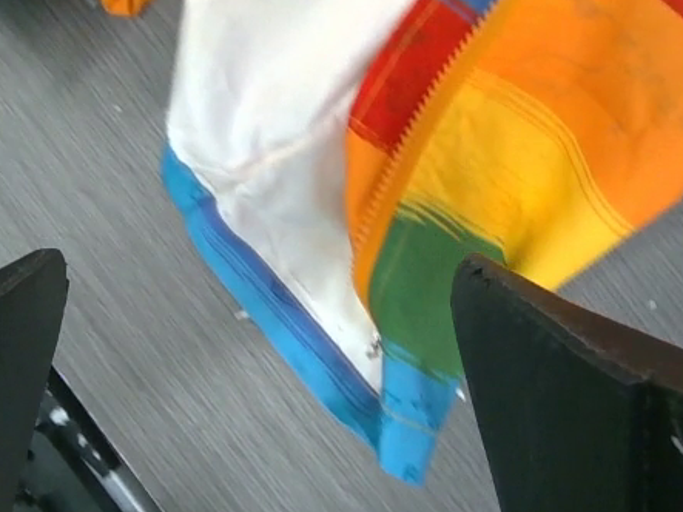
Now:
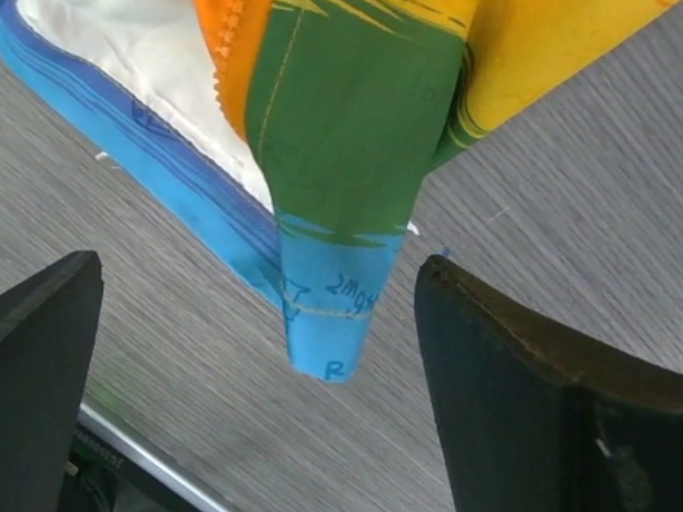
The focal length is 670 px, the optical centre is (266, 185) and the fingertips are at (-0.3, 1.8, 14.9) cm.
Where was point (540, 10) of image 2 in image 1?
[548, 236]
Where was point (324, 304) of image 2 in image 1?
[409, 415]
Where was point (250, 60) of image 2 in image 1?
[378, 243]
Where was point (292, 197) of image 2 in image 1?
[396, 332]
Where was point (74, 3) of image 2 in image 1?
[258, 206]
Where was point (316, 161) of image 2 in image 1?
[412, 312]
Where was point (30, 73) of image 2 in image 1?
[208, 249]
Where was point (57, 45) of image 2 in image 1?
[236, 233]
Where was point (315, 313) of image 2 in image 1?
[402, 422]
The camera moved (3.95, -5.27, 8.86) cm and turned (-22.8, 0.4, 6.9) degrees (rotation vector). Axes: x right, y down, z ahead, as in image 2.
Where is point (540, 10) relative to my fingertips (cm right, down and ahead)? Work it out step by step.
Match in image 1: (548, 236)
Lens distortion: small
With the camera's turn undone = (548, 236) rotated by (22.8, -0.4, -6.9) degrees = (547, -75)
Shift in y = -75 - 10 = -85 px
Pixels from centre = -75 - 185 = -260 px
Depth = (focal length * move down - pixels from centre * move ahead) / shift = (670 * (-5.27) - (-260) * 8.86) / (-85) = (-3530.9 - (-2303.6)) / (-85) = -1227.3 / (-85) = 14.4 cm
Right of the camera = (x - centre x) * depth / focal length = (540 - 266) * 14.4 / 670 = 5.9 cm
Down from the camera = (y - centre y) * depth / focal length = (10 - 185) * 14.4 / 670 = -3.8 cm
Offset = (right, down, depth) - fingertips = (5.9, -3.8, 14.4) - (-0.3, 1.8, 14.9) = (6.2, -5.6, -0.5) cm
Between the fingers? no
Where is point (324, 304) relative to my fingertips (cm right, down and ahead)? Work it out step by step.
Match in image 1: (409, 415)
Lens distortion: small
With the camera's turn undone = (409, 415) rotated by (22.8, -0.4, -6.9) degrees = (407, 123)
Shift in y = 123 - 304 = -181 px
Pixels from centre = 123 - 185 = -62 px
Depth = (focal length * move down - pixels from centre * move ahead) / shift = (670 * (-5.27) - (-62) * 8.86) / (-181) = (-3530.9 - (-549.32)) / (-181) = -2981.58 / (-181) = 16.5 cm
Right of the camera = (x - centre x) * depth / focal length = (324 - 266) * 16.5 / 670 = 1.4 cm
Down from the camera = (y - centre y) * depth / focal length = (304 - 185) * 16.5 / 670 = 2.9 cm
Offset = (right, down, depth) - fingertips = (1.4, 2.9, 16.5) - (-0.3, 1.8, 14.9) = (1.7, 1.1, 1.6) cm
Between the fingers? no
